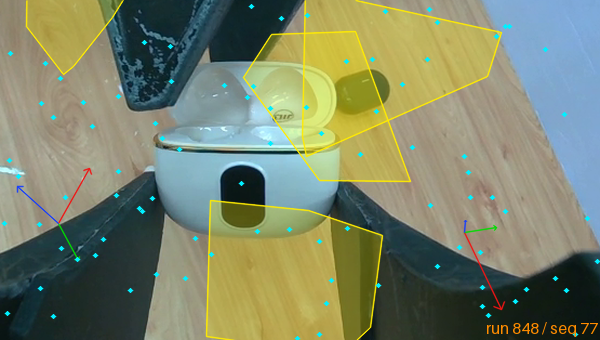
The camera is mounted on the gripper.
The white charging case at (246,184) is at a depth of 0.125m.
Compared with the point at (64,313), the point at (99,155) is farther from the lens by 0.270m.
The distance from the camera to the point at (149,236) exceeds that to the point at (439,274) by 0.052m.
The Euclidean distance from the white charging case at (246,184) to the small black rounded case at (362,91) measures 0.347m.
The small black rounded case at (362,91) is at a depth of 0.455m.
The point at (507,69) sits 0.609m from the camera.
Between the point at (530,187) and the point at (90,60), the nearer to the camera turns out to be the point at (90,60).
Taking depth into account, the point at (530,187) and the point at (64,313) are 0.589m apart.
